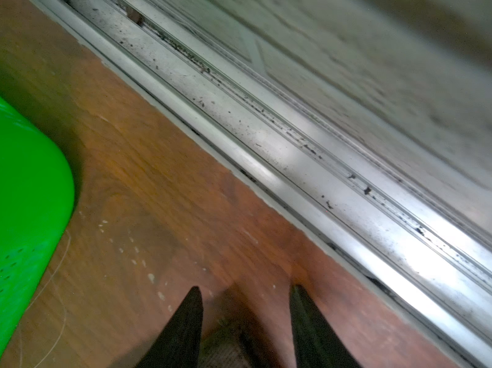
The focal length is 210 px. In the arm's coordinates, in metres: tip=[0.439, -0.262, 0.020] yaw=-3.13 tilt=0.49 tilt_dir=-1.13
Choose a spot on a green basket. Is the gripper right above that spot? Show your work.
Green basket: pixel (17, 174)
Where the gripper would land: (255, 292)
Error right in the image ≈ -0.102 m
Error up in the image ≈ 0.052 m
Image right, in the arm's axes = (cos(yaw), sin(yaw)) = (cos(-3.13), sin(-3.13)) = (-1.000, -0.012)
Image up, in the arm's axes = (-sin(yaw), cos(yaw)) = (0.012, -1.000)
Move = error right × image right + error up × image up = -0.102 × (-1.000, -0.012) + 0.052 × (0.012, -1.000) = (0.103, -0.051) m
New position = tip + move = (0.439, -0.262) + (0.103, -0.051) = (0.542, -0.313) m
Length of the move = √(0.103² + (-0.051)²) = 0.115 m
Lined up (within 0.02 m)? 0.115 ≥ 0.02, so no
